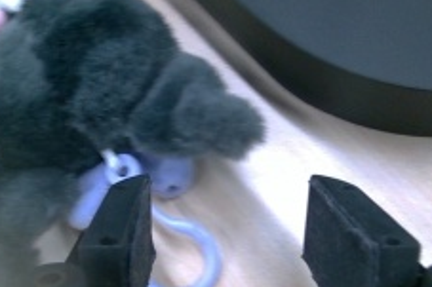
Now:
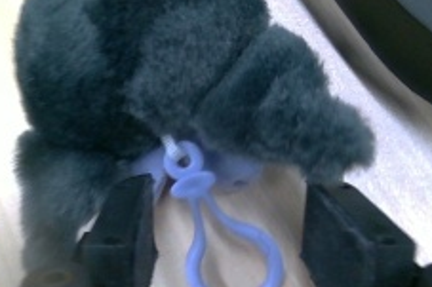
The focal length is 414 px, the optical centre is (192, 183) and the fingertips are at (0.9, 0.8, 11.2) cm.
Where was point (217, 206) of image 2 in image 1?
[157, 209]
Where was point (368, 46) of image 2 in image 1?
[267, 73]
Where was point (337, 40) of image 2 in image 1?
[243, 72]
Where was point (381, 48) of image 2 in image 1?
[277, 73]
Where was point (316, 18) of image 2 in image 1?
[226, 57]
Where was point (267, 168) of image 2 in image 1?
[195, 173]
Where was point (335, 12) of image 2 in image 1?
[239, 52]
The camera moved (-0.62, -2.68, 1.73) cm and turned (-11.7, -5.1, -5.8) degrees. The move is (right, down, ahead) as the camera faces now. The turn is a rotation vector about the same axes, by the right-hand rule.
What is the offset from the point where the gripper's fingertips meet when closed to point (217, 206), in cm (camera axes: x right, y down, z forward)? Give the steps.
Same point in image 1: (157, 209)
Lens distortion: small
With the camera's turn undone = (157, 209) rotated by (11.7, 5.1, 5.8) degrees = (196, 122)
Shift in y = 122 - 206 = -84 px
Pixels from centre = 122 - 183 = -61 px
Depth = (focal length * move down - pixels from centre * move ahead) / shift = (414 * (-2.68) - (-61) * 1.73) / (-84) = (-1109.52 - (-105.53)) / (-84) = -1003.99 / (-84) = 12.0 cm
Right of the camera = (x - centre x) * depth / focal length = (217 - 192) * 12.0 / 414 = 0.7 cm
Down from the camera = (y - centre y) * depth / focal length = (206 - 183) * 12.0 / 414 = 0.7 cm
Offset = (right, down, depth) - fingertips = (0.7, 0.7, 12.0) - (0.9, 0.8, 11.2) = (-0.2, -0.1, 0.8) cm
Is that point where the fingertips would close? maybe
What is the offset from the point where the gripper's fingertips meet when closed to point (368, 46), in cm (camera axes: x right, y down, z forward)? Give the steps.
Same point in image 1: (267, 73)
Lens distortion: small
With the camera's turn undone = (267, 73) rotated by (11.7, 5.1, 5.8) degrees = (330, -16)
Shift in y = -16 - 46 = -62 px
Pixels from centre = -16 - 183 = -199 px
Depth = (focal length * move down - pixels from centre * move ahead) / shift = (414 * (-2.68) - (-199) * 1.73) / (-62) = (-1109.52 - (-344.27)) / (-62) = -765.25 / (-62) = 12.3 cm
Right of the camera = (x - centre x) * depth / focal length = (368 - 192) * 12.3 / 414 = 5.2 cm
Down from the camera = (y - centre y) * depth / focal length = (46 - 183) * 12.3 / 414 = -4.1 cm
Offset = (right, down, depth) - fingertips = (5.2, -4.1, 12.3) - (0.9, 0.8, 11.2) = (4.3, -4.9, 1.1) cm
Is that point where the fingertips would close? no
